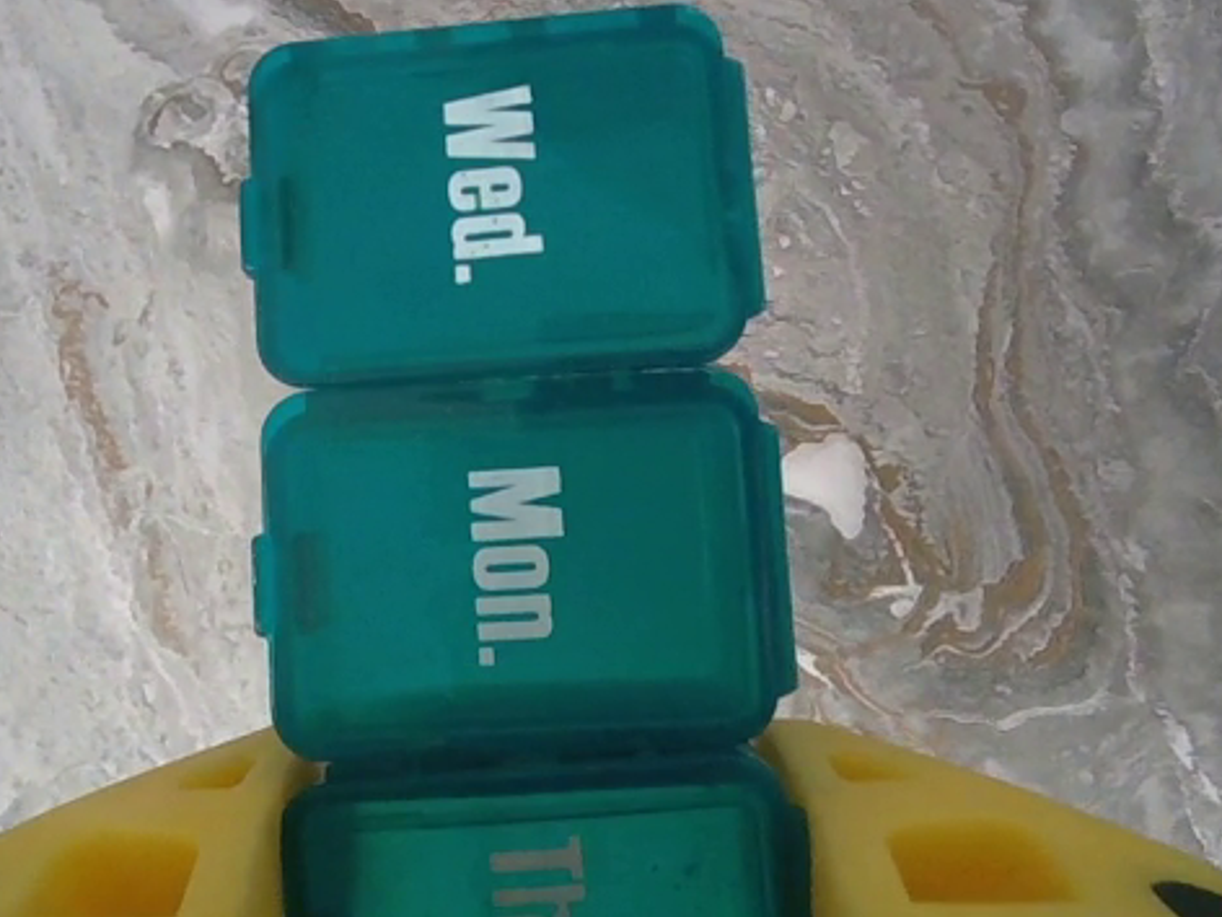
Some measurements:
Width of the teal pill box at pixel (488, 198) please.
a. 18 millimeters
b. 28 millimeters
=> b.
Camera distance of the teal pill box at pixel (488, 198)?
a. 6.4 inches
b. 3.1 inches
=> b.
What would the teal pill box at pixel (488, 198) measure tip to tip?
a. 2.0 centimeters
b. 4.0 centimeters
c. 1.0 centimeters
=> b.
